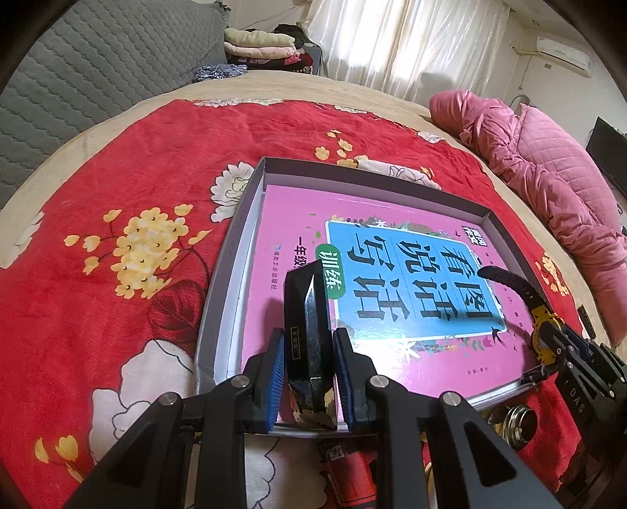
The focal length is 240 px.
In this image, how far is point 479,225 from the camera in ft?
0.88

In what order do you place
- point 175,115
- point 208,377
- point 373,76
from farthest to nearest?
point 373,76 > point 175,115 > point 208,377

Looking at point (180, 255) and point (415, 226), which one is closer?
point (180, 255)

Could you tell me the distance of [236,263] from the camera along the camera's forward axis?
0.493 feet

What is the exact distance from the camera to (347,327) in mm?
146

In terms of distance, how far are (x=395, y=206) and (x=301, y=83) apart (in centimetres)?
98.1

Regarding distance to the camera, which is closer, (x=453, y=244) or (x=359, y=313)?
(x=359, y=313)

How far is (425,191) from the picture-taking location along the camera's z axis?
24.7cm

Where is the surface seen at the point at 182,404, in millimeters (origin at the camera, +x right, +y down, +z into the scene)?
(-42, 43, 62)

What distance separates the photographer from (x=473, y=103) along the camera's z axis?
60.8 cm

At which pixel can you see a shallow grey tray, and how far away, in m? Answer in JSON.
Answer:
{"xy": [231, 250], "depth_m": 0.144}

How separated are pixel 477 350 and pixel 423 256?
9.8cm

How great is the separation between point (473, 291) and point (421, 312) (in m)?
0.08

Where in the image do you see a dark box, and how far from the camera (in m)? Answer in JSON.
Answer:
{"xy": [306, 313], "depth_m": 0.113}

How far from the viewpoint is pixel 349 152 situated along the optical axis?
319 mm

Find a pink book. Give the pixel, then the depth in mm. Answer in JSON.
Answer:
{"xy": [392, 274], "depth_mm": 182}

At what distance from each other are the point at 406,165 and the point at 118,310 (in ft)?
1.31

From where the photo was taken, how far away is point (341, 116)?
1.434ft

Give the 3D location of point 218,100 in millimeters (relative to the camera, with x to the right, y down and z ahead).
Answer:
(-225, -424, 442)

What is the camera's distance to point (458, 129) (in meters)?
0.70
